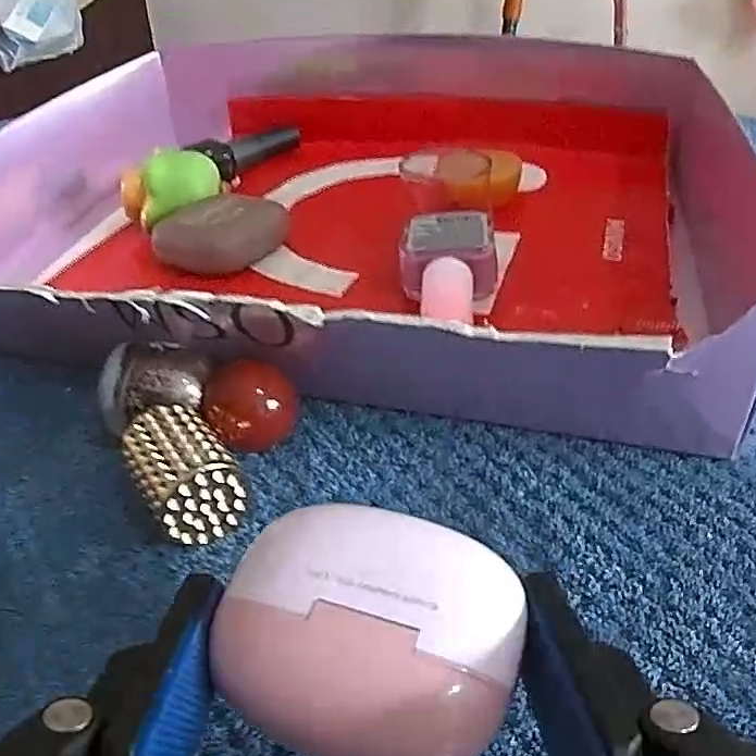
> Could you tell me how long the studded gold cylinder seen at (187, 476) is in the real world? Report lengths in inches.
1.5 inches
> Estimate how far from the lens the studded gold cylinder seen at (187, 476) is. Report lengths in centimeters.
15.8 centimeters
